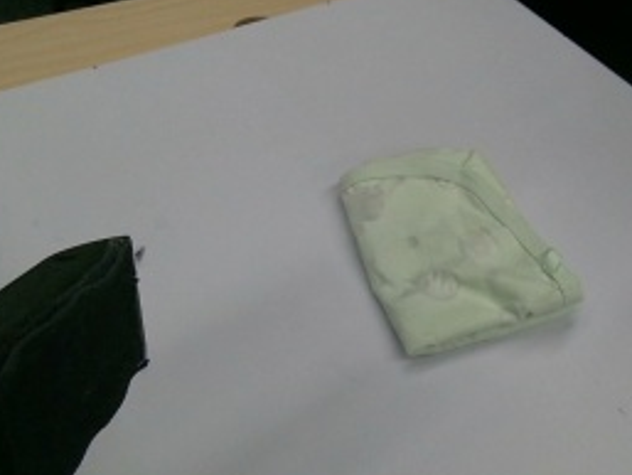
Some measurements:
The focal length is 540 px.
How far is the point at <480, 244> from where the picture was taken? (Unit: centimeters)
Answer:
Roughly 30.3 centimetres
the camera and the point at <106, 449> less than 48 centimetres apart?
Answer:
Yes
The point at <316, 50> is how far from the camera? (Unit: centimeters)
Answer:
Roughly 42.7 centimetres
